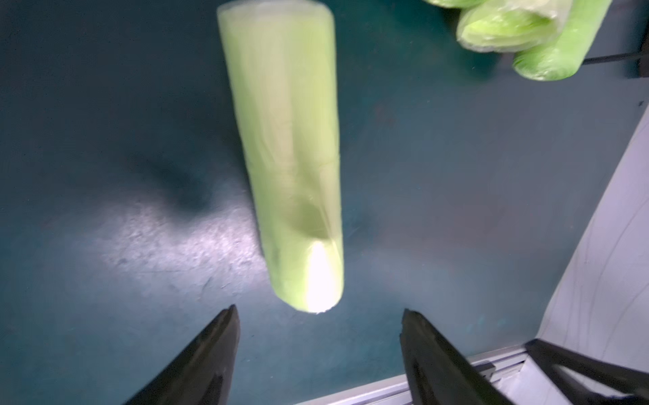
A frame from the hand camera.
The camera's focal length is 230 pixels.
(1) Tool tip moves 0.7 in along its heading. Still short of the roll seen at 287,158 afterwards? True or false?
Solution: true
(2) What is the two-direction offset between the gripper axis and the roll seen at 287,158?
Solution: 16 mm left, 55 mm up
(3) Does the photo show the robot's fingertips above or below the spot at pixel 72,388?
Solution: above
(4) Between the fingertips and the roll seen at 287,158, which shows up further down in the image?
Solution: the fingertips
